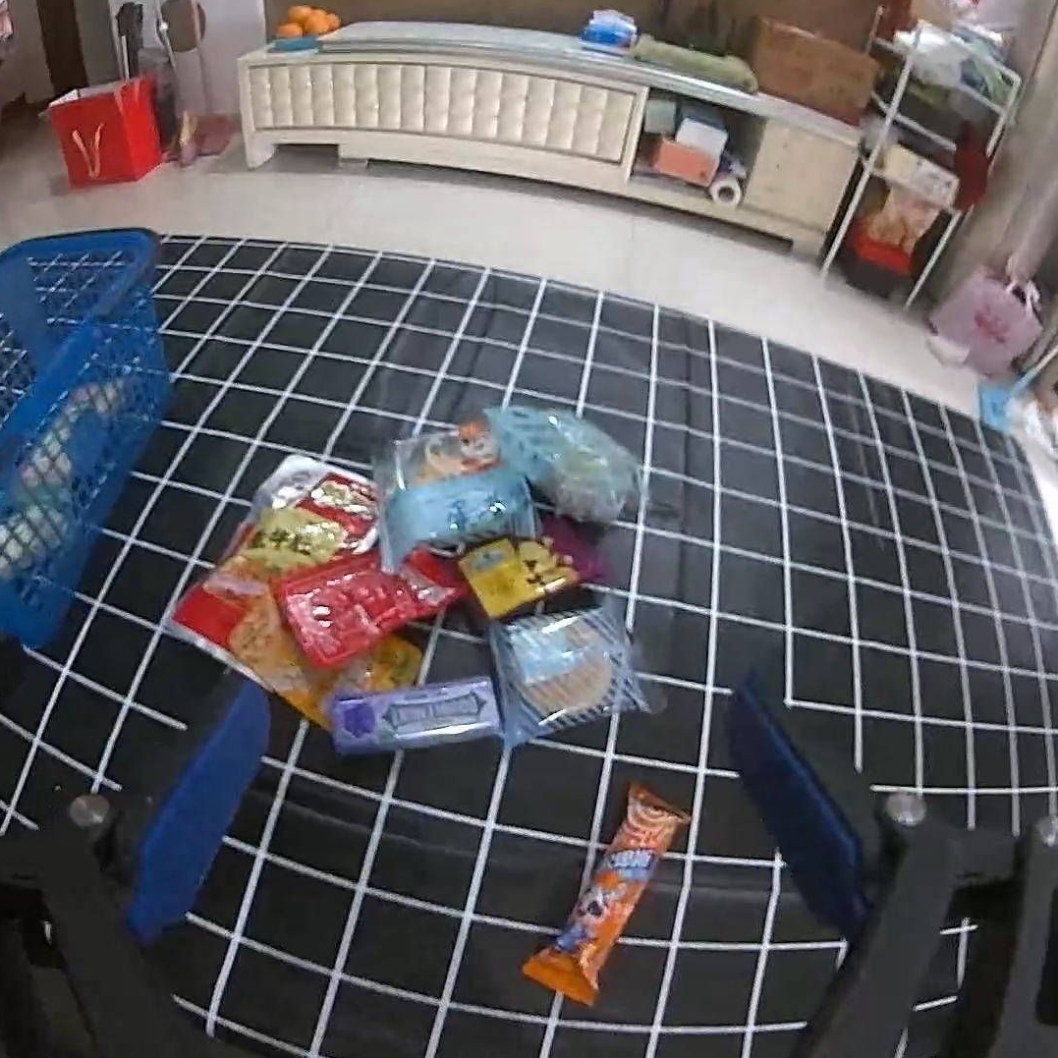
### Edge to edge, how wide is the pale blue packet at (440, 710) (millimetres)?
approximately 28 millimetres

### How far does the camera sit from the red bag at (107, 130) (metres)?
approximately 1.343 metres

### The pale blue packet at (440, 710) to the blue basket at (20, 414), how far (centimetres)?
approximately 24.5 centimetres

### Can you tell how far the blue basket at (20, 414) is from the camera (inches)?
approximately 8.3 inches

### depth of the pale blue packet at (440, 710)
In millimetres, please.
approximately 271 millimetres

